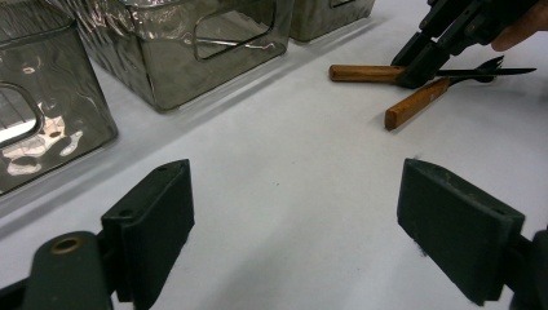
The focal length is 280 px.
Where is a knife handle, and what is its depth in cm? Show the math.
Pixel: (343, 74)
Opposite edges: (330, 72), (398, 74)
Span in the image = √((398 − 330)² + (74 − 72)²) = 68 px
Actual span ≈ 6.4 cm
Depth = focal length × actual span ÷ span in the image = 280 × 6.4 ÷ 68 = 26.4 cm
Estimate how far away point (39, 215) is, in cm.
14.8
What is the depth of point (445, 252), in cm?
7.6
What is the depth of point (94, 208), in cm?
15.4
